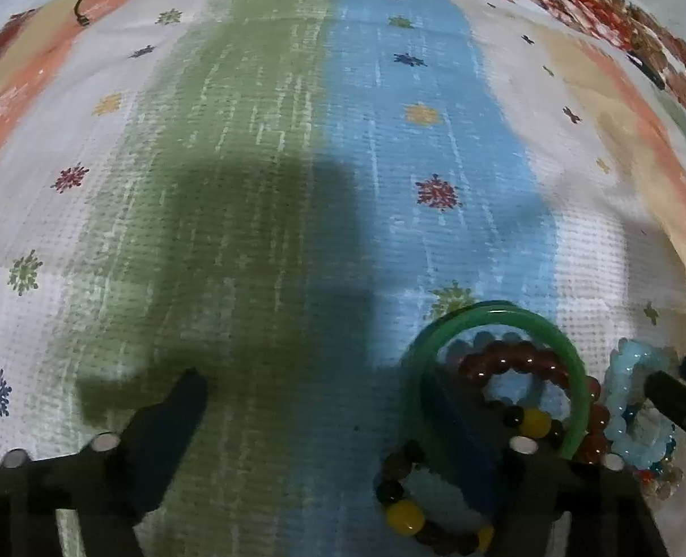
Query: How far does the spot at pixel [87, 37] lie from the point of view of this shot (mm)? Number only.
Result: 189
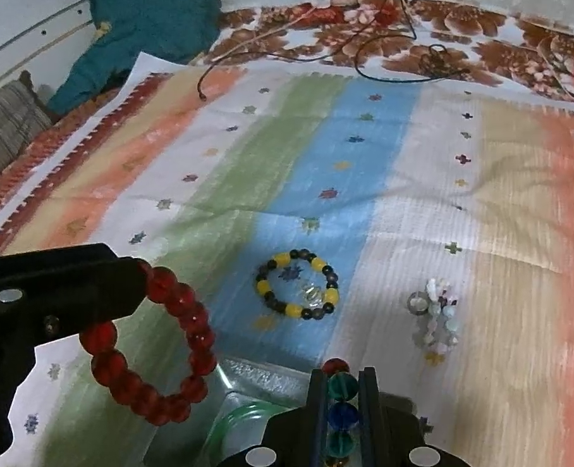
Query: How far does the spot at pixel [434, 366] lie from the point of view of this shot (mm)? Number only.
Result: 264
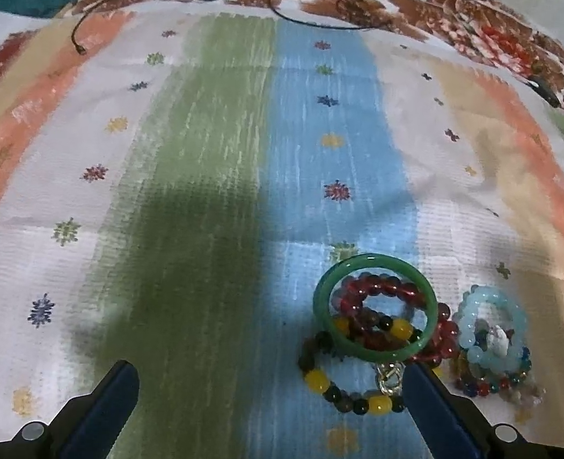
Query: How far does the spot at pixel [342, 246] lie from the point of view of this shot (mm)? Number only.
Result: 215
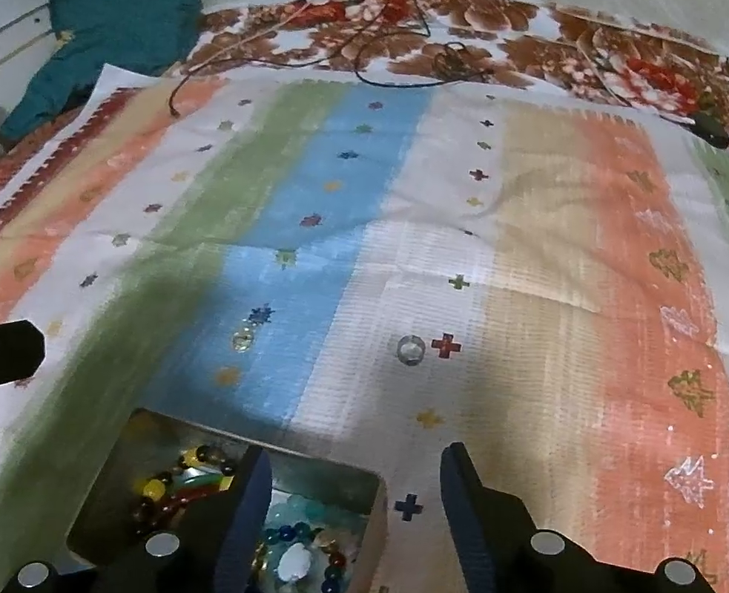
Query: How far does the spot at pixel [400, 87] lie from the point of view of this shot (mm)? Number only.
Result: 608
